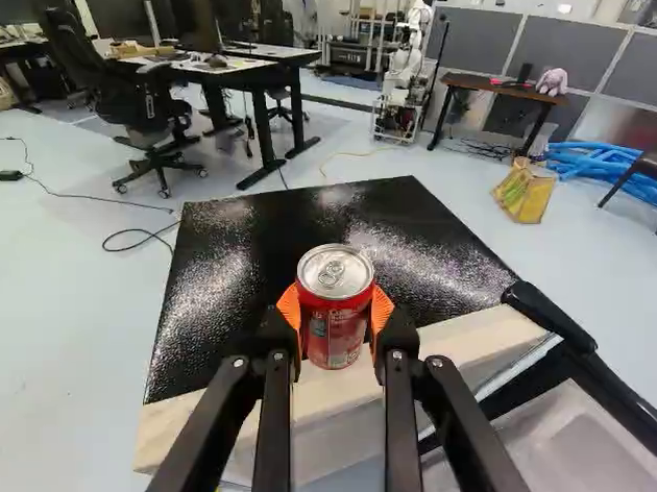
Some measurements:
Prompt: Distance of pixel 334,56 from the lens, in m? Number only.
Response: 4.91

Prompt: How far off is the upright red can at 336,333 from whoever took this picture, in m? Number only.
Response: 0.19

Prompt: How far are the upright red can at 336,333 and pixel 334,56 from each other, in m? Number only.
Response: 6.00

Prompt: between pixel 553,168 and pixel 180,192 which is further from camera
Response: pixel 553,168

